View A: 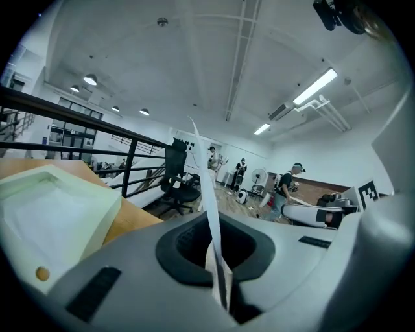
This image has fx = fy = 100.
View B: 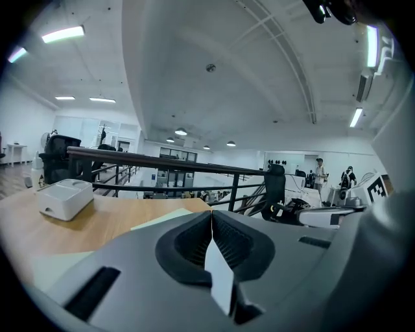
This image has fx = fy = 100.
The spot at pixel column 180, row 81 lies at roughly 2.2 m from the camera.
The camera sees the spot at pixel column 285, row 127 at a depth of 3.9 m.
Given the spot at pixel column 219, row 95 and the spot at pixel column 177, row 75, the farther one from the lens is the spot at pixel column 219, row 95.
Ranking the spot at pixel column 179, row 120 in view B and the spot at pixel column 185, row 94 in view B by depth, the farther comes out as the spot at pixel column 179, row 120 in view B.
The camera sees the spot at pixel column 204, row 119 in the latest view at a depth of 4.5 m.
